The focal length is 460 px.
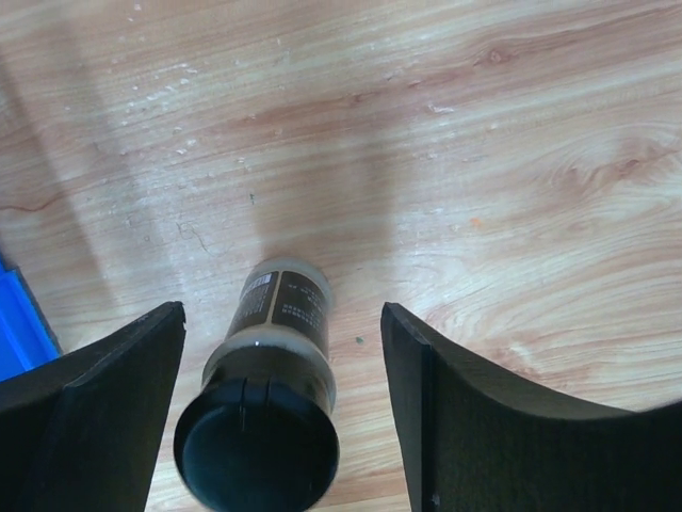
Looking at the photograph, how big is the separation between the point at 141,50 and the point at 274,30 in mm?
54

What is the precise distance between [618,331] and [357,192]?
0.441ft

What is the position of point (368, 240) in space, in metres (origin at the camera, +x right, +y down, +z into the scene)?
(0.011, -0.007, 0.201)

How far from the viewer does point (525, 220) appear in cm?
20.0

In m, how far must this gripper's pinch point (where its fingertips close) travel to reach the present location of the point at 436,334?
0.05

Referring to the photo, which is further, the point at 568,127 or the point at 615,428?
the point at 568,127

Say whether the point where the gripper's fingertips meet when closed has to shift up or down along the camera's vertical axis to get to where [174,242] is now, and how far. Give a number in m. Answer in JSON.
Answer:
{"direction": "up", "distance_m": 0.025}

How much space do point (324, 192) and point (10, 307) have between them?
0.489ft

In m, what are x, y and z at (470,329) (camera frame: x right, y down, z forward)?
(0.058, 0.033, 0.215)

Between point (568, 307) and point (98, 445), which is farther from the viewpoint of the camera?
point (568, 307)

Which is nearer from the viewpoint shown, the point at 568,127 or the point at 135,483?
the point at 135,483

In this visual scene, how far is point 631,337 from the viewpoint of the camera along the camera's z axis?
0.717 ft

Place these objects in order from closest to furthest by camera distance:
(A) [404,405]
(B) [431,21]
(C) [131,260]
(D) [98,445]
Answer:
1. (D) [98,445]
2. (A) [404,405]
3. (B) [431,21]
4. (C) [131,260]

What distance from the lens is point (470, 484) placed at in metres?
0.07

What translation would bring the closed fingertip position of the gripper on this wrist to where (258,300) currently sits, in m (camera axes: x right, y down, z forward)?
(-0.009, -0.004, 0.006)

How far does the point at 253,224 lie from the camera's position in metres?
0.20

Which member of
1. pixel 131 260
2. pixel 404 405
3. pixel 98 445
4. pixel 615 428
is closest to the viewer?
pixel 615 428

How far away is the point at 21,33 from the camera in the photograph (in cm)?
17.0

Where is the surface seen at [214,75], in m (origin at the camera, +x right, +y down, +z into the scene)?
(-0.051, -0.072, 0.178)

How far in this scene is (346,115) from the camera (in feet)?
0.61

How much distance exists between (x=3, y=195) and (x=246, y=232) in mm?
110

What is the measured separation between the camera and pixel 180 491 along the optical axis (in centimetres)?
24.1

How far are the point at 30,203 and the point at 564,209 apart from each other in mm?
231

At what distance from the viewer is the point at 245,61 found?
0.581ft

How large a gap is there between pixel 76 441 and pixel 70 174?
15.0cm

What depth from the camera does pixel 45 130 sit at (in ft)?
0.60

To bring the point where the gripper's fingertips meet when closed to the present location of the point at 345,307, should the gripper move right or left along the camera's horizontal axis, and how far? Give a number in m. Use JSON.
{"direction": "right", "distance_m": 0.021}
